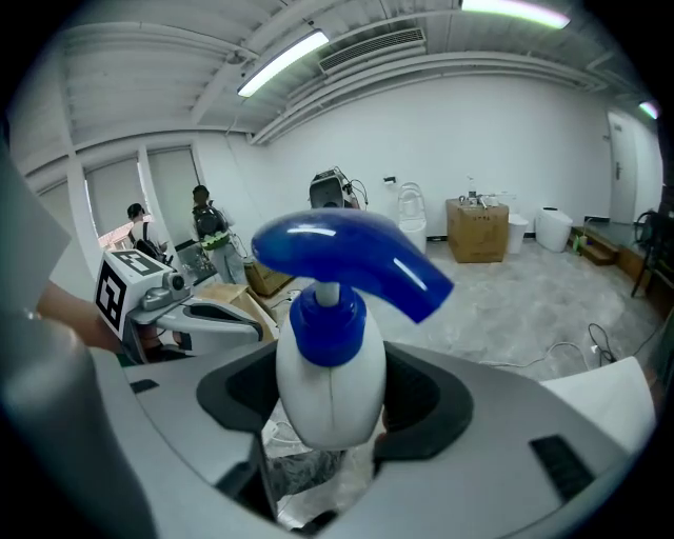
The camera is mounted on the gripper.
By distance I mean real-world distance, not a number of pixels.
### How long would a straight line from pixel (434, 151) to pixel (411, 226) be?
about 1.24 m

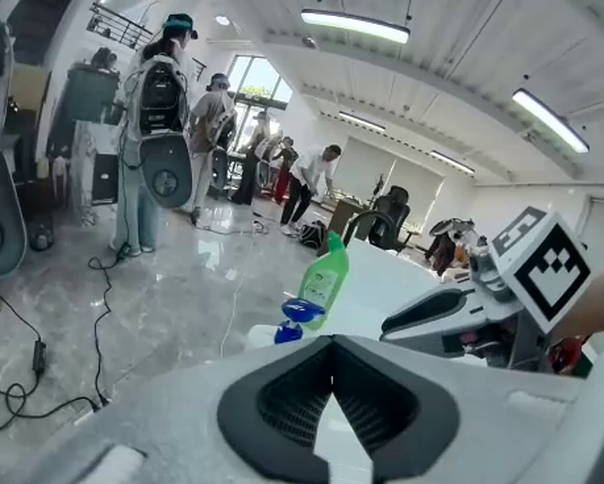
### How long would a straight line from pixel (358, 119) to pixel (165, 153) be?
about 4.70 m

